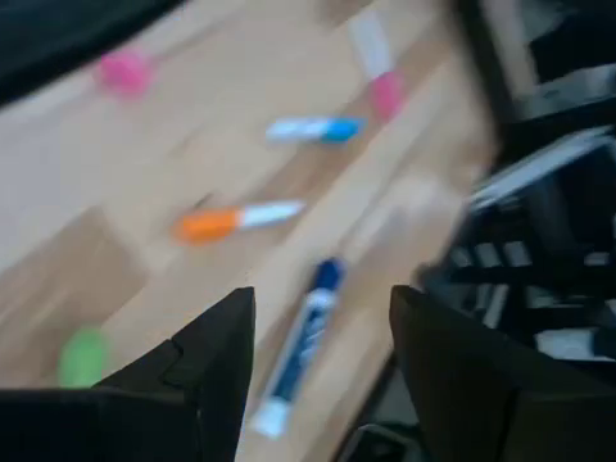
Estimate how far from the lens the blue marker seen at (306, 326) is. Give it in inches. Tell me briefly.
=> In this image, the depth of the blue marker seen at (306, 326) is roughly 10.4 in.
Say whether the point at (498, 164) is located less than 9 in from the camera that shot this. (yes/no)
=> No
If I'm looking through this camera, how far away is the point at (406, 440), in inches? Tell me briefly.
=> From the lens, the point at (406, 440) is about 11.1 in away.
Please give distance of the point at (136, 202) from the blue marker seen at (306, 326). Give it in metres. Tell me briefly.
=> The point at (136, 202) and the blue marker seen at (306, 326) are 0.128 m apart.
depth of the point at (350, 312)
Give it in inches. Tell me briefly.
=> From where the picture was taken, the point at (350, 312) is about 12.4 in away.
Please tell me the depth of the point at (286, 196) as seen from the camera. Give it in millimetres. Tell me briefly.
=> The distance between the lens and the point at (286, 196) is 277 mm.
